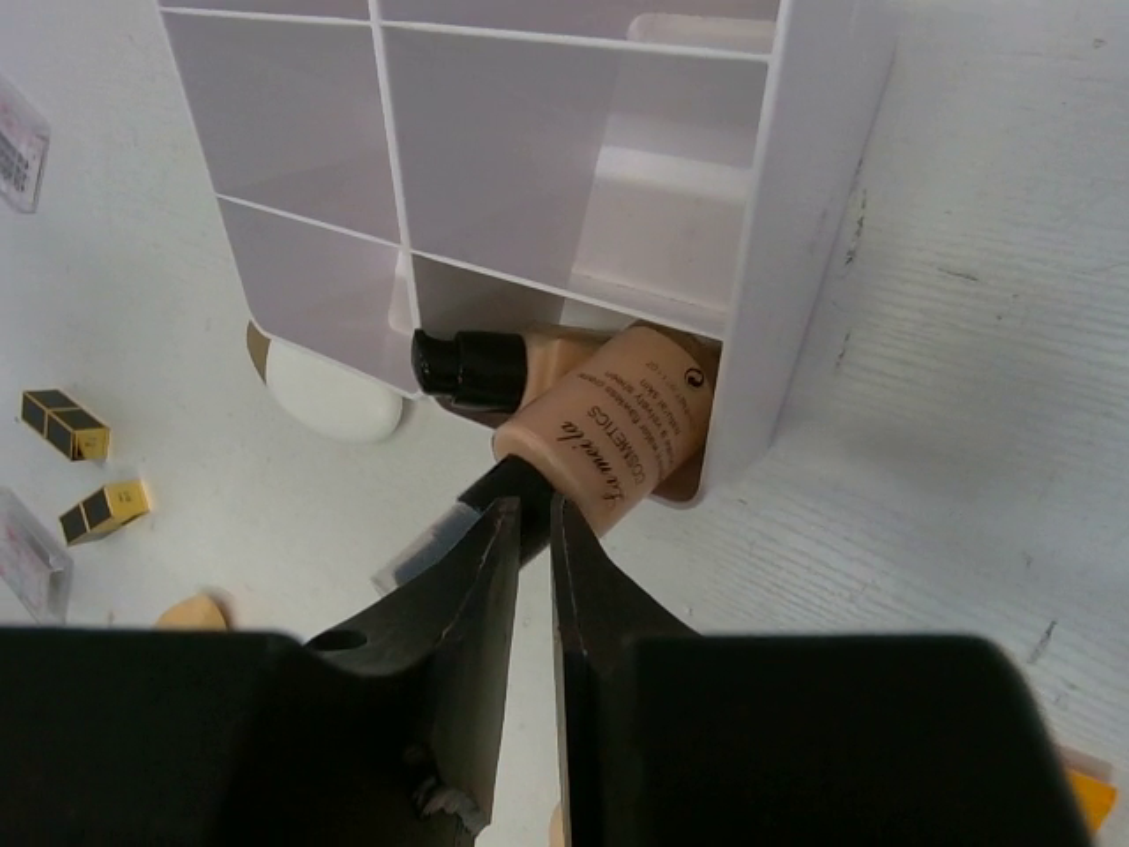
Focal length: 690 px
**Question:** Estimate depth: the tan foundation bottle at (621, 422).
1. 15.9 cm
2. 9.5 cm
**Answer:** 1

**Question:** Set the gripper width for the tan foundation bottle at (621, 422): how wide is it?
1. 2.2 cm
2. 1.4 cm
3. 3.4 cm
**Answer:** 3

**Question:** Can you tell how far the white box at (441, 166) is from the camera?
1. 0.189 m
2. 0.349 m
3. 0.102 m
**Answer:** 1

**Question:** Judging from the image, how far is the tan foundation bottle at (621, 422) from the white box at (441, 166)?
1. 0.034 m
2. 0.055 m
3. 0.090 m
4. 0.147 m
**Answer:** 3

